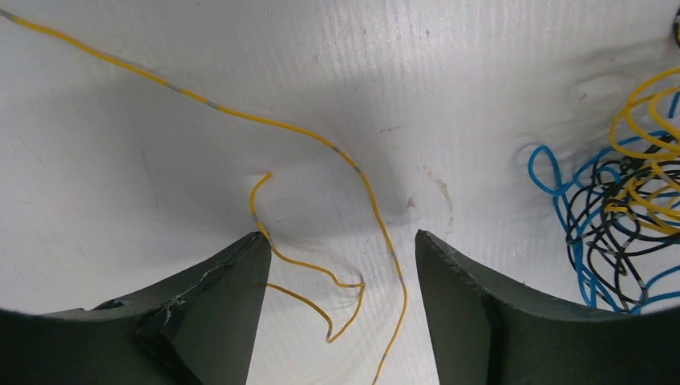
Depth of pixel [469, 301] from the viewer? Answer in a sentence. Along the camera's viewing axis, pixel [469, 301] is 84 millimeters out.
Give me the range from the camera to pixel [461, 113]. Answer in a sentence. Seen from the camera, pixel [461, 113] lies at a depth of 140 millimeters.
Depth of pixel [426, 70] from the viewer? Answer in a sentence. The photo places pixel [426, 70] at a depth of 130 millimeters.
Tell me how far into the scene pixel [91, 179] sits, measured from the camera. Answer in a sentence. From the viewpoint of this photo, pixel [91, 179] is 125 millimeters away.
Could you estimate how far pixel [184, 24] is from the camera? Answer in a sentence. The distance between the lens and pixel [184, 24] is 110 millimeters.
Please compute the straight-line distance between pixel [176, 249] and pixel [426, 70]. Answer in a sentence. The real-world distance between pixel [176, 249] and pixel [426, 70] is approximately 123 millimeters.
